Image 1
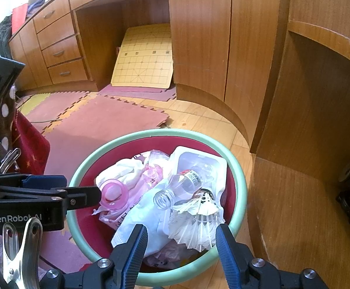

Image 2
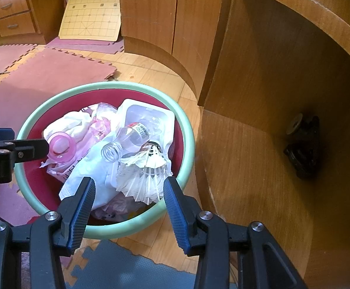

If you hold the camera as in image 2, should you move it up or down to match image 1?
up
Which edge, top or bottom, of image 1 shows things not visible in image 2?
top
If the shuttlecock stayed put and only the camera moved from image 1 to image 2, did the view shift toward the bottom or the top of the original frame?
the bottom
